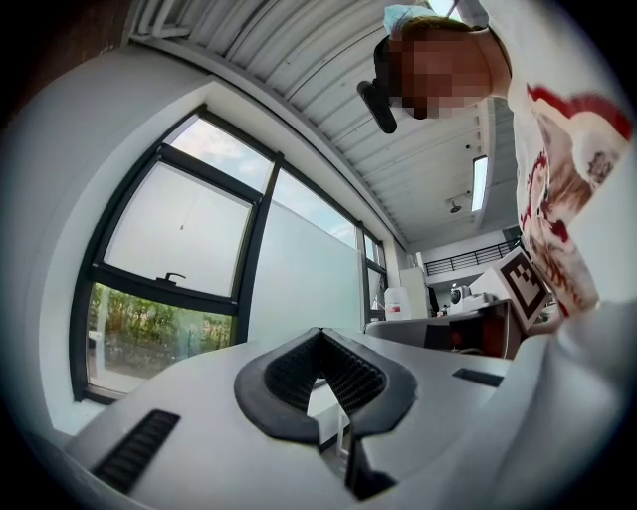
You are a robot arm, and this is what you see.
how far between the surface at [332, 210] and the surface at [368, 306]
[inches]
I'd say 59.3 inches.

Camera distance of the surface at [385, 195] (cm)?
Roughly 241.2 centimeters.

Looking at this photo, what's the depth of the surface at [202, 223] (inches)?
Around 32.0 inches.

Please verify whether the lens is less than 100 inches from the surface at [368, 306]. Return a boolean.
True

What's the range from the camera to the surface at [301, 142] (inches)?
Roughly 52.3 inches from the viewpoint.

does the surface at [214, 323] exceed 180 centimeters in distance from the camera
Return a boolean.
False

